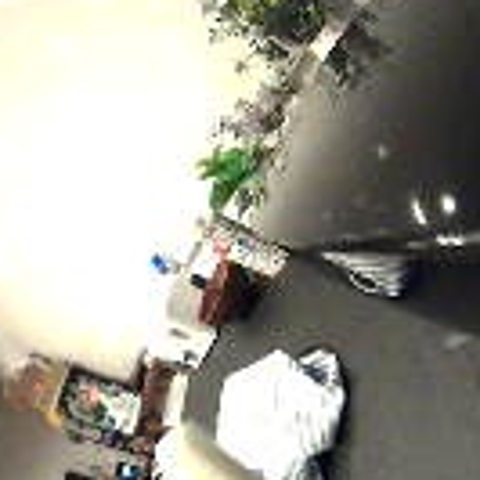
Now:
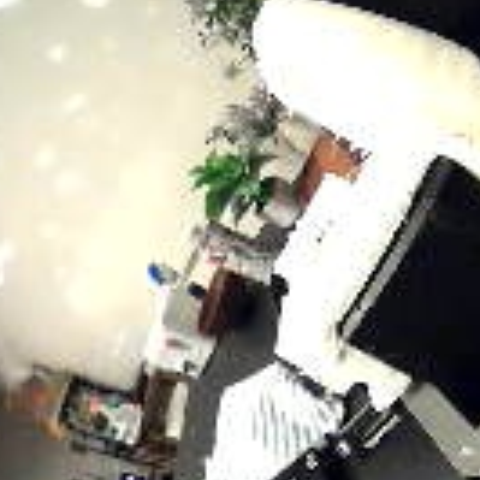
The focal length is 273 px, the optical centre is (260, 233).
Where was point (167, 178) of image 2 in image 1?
[172, 171]
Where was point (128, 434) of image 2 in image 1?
[125, 424]
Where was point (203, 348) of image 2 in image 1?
[204, 338]
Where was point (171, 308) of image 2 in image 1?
[173, 298]
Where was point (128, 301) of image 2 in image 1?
[129, 291]
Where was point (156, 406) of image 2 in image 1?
[155, 395]
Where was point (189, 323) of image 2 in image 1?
[190, 313]
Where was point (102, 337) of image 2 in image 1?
[103, 327]
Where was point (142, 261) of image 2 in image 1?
[146, 252]
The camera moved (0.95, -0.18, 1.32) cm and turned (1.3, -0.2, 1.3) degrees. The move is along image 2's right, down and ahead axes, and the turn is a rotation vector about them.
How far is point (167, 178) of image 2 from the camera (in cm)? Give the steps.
Match in image 1: (172, 171)
Lens distortion: small
With the camera's turn undone = (172, 171) rotated by (-1.3, 0.2, -1.3) degrees = (172, 180)
Parallax in x = 172 - 167 = 5 px, too small to triangulate
Depth by eye: about 80.1 cm
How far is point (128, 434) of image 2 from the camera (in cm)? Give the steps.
Match in image 1: (125, 424)
Lens distortion: too large to triangulate
Depth by eye: about 122.5 cm
